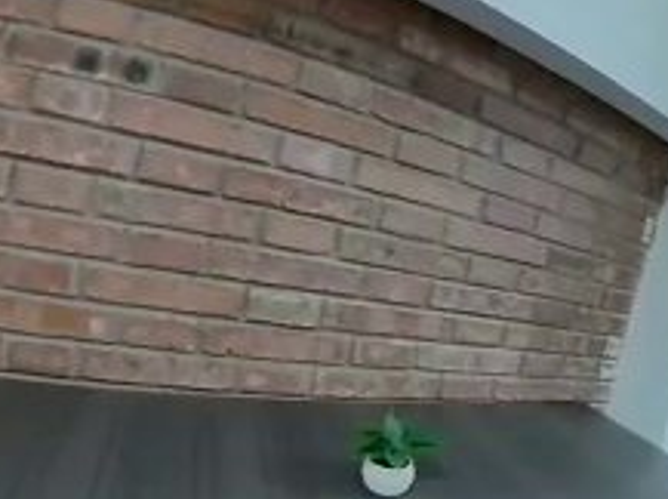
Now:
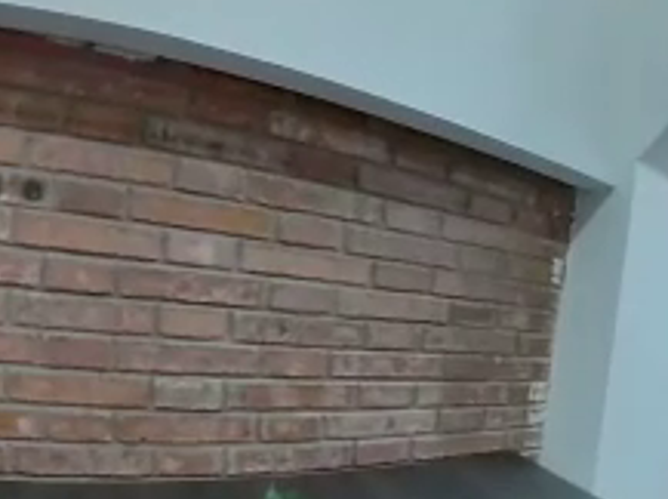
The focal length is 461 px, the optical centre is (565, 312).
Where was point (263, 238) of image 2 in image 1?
[380, 155]
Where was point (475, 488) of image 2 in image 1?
[559, 433]
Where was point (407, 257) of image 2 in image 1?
[516, 195]
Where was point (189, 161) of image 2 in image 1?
[313, 64]
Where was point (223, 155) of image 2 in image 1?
[349, 63]
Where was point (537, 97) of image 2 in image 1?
[665, 53]
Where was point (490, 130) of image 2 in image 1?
[621, 79]
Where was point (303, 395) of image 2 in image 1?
[399, 322]
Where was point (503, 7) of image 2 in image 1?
out of view
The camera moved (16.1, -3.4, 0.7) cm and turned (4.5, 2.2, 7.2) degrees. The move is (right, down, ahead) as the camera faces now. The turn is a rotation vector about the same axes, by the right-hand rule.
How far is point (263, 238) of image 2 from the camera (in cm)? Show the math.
Same point in image 1: (380, 155)
Lens distortion: too large to triangulate
Depth ≈ 70.5 cm
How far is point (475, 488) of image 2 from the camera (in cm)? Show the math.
Same point in image 1: (559, 433)
Lens distortion: too large to triangulate
Depth ≈ 86.7 cm
